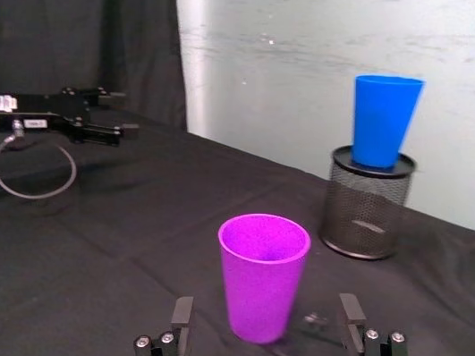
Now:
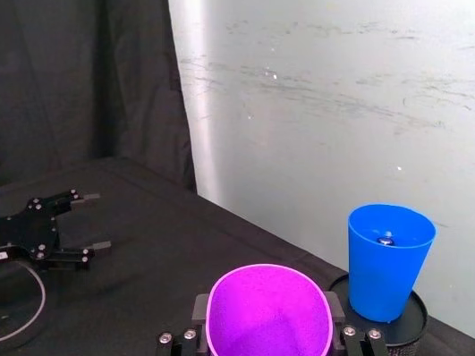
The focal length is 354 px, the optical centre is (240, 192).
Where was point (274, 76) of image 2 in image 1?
[270, 41]
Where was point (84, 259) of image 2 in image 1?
[116, 133]
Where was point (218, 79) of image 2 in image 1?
[216, 47]
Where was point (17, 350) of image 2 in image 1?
[47, 217]
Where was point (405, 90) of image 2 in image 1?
[389, 48]
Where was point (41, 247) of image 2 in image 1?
[78, 118]
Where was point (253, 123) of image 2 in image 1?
[247, 88]
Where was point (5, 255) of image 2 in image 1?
[45, 123]
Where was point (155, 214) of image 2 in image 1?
[161, 145]
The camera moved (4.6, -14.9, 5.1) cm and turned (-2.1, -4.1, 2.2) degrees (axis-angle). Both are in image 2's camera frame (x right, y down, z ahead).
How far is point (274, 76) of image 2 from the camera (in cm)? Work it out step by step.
Same point in image 1: (270, 41)
Lens distortion: small
Without the rotation = (270, 41) rotated by (2.1, 4.1, -2.2) degrees = (290, 23)
Disparity in y = 23 - 76 = -53 px
Pixels from centre = 23 - 192 = -169 px
Depth = (focal length * move down - pixels from centre * move ahead) / disparity = (354 * (-14.9) - (-169) * 5.1) / (-53) = (-5274.6 - (-861.9)) / (-53) = -4412.7 / (-53) = 83.3 cm
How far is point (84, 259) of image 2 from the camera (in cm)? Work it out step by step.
Same point in image 1: (116, 133)
Lens distortion: small
Without the rotation = (116, 133) rotated by (2.1, 4.1, -2.2) degrees = (141, 125)
Disparity in y = 125 - 259 = -134 px
Pixels from centre = 125 - 192 = -67 px
Depth = (focal length * move down - pixels from centre * move ahead) / disparity = (354 * (-14.9) - (-67) * 5.1) / (-134) = (-5274.6 - (-341.7)) / (-134) = -4932.9 / (-134) = 36.8 cm
